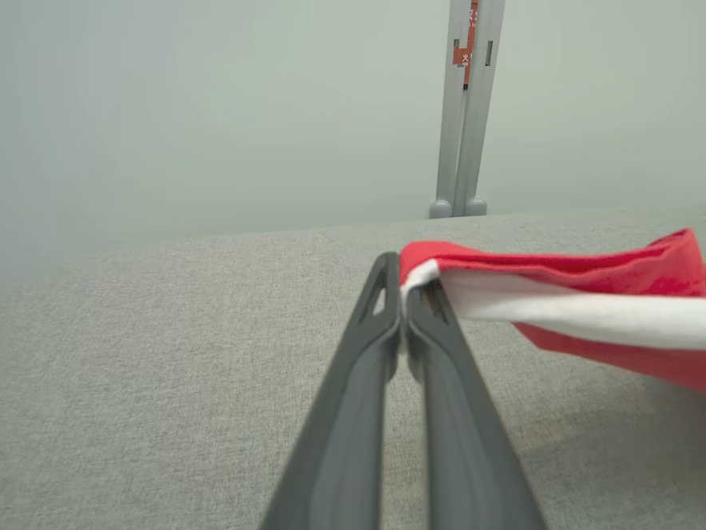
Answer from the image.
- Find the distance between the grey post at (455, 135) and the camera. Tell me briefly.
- Measured from the camera, the grey post at (455, 135) is 63.2 cm away.
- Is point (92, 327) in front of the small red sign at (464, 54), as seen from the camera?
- yes
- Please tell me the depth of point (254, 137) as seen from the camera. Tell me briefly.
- The camera sees point (254, 137) at a depth of 61.1 cm.
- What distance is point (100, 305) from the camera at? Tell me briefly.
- Measured from the camera, point (100, 305) is 30.4 cm away.
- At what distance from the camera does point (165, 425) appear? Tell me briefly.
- The estimated depth of point (165, 425) from the camera is 21.6 cm.
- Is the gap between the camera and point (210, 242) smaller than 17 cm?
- no
